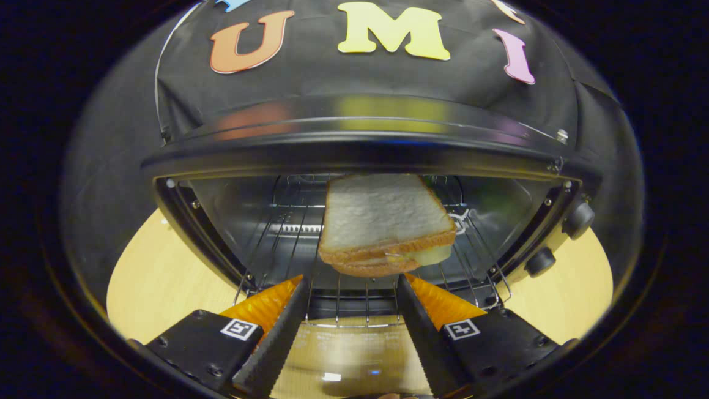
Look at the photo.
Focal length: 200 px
Where in the image do you see a toaster oven, and how far from the camera (in mm)? It may not be in the frame, in which case answer "n/a".
x=362, y=144, 62 mm
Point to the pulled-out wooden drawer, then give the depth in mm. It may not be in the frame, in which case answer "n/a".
n/a
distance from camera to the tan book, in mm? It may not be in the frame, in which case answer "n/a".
n/a
From this vantage point, how far off is the sandwich, in mm? It may not be in the frame, in which case answer "n/a".
148 mm
